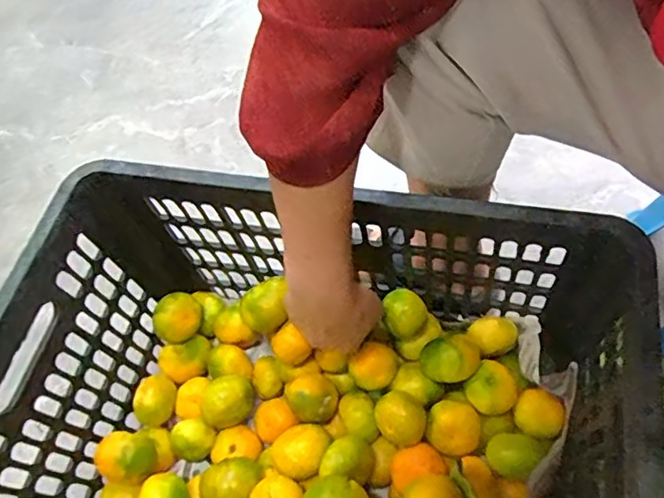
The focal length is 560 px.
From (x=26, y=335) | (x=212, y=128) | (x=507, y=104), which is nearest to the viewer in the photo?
(x=507, y=104)

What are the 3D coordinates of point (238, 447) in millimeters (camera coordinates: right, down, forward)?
(-98, 209, 598)

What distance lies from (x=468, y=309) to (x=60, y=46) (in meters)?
0.888

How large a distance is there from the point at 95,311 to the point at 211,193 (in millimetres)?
175

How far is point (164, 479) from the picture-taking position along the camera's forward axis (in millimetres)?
562

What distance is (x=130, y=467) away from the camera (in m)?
0.556

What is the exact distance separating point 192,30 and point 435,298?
720 millimetres

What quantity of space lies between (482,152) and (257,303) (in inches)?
10.65

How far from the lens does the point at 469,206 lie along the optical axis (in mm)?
434

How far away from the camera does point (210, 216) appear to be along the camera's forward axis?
1.783ft

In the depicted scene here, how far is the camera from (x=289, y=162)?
0.357 metres

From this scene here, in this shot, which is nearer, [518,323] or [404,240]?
[404,240]

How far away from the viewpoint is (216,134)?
90.0 cm

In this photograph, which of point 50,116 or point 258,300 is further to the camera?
point 50,116

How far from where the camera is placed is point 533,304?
0.540 m

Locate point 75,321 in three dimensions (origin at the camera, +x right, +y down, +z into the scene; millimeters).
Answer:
(-235, 67, 531)

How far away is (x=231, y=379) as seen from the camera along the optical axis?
0.611 metres

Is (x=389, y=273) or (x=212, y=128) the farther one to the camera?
(x=212, y=128)

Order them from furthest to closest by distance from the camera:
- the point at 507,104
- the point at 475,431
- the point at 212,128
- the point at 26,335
1. the point at 212,128
2. the point at 475,431
3. the point at 26,335
4. the point at 507,104

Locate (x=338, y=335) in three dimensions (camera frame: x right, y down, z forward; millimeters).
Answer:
(6, 75, 482)

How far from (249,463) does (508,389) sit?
0.268 m

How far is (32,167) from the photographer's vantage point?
896 millimetres

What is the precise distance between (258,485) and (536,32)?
0.453 m
